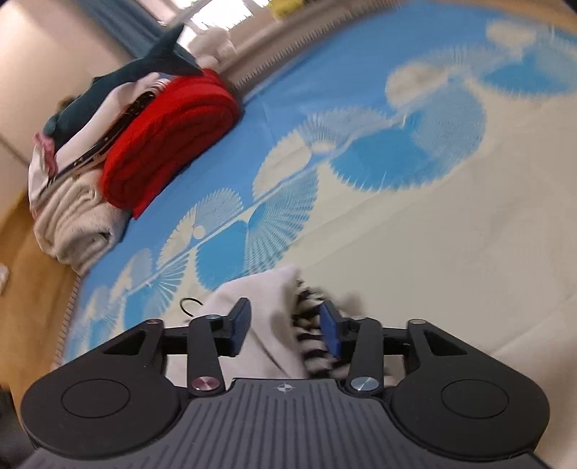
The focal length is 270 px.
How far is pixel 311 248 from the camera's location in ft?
1.05

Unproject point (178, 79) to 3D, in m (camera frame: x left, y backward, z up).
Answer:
(0.415, -0.831, 0.620)

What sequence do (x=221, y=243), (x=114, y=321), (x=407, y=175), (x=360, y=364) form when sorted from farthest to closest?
1. (x=114, y=321)
2. (x=221, y=243)
3. (x=407, y=175)
4. (x=360, y=364)

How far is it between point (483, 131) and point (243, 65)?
113.7cm

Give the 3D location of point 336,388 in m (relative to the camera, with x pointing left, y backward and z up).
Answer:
(-0.011, -0.056, -0.034)

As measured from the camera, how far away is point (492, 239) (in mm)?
191

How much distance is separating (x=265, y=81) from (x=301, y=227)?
78.4 cm

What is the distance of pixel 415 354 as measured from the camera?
0.07 meters

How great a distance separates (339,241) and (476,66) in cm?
40.4

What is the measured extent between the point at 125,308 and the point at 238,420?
0.64 meters

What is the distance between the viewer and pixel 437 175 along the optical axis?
26.2cm

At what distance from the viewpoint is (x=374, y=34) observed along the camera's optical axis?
0.60m

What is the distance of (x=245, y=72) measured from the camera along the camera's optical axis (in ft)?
3.50

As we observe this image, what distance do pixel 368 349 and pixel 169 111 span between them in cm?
84.0

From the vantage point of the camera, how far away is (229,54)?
3.407 ft

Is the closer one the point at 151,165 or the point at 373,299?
the point at 373,299

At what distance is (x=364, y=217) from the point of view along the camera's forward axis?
0.30 metres

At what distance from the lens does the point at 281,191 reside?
0.42 metres

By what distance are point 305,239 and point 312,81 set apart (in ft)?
1.66

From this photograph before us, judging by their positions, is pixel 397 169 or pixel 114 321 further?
pixel 114 321

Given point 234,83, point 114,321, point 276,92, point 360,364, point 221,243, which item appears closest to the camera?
point 360,364

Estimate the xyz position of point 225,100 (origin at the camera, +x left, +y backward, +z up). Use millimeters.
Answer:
(202, -783, 465)

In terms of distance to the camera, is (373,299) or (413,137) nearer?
(373,299)
